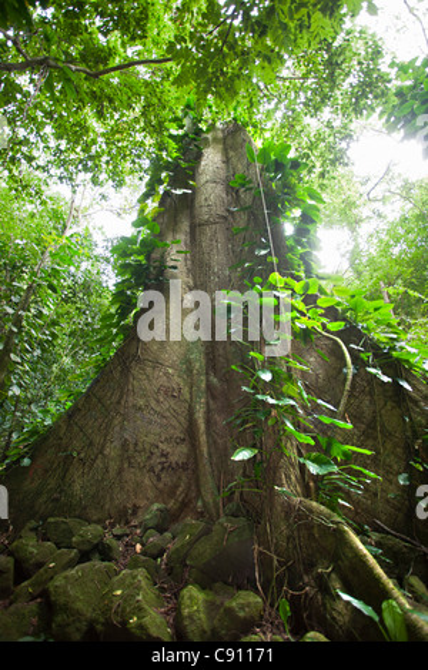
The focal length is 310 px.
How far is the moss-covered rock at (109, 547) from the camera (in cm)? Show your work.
Edge pixels: (109, 537), (109, 561)
Physical span ≈ 13.7 cm
Apparent span = 561 - 537 = 24 px
Distance from the camera = focal length · physical span / apparent span = 310 · 13.7 / 24 = 177.0 cm
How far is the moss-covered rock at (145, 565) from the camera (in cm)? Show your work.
Edge pixels: (127, 561), (158, 577)
Physical span ≈ 18.7 cm
Apparent span = √((158 - 127)² + (577 - 561)²) = 35 px
Distance from the camera = focal length · physical span / apparent span = 310 · 18.7 / 35 = 165.6 cm
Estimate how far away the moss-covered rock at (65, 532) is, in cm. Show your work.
Edge pixels: (43, 524), (87, 524)
Physical span ≈ 25.5 cm
Apparent span = 87 - 43 = 44 px
Distance from the camera = focal length · physical span / apparent span = 310 · 25.5 / 44 = 179.7 cm
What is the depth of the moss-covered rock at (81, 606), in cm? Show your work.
Edge pixels: (87, 562), (87, 640)
Physical span ≈ 34.4 cm
Apparent span = 640 - 562 = 78 px
Distance from the camera = focal length · physical span / apparent span = 310 · 34.4 / 78 = 136.7 cm
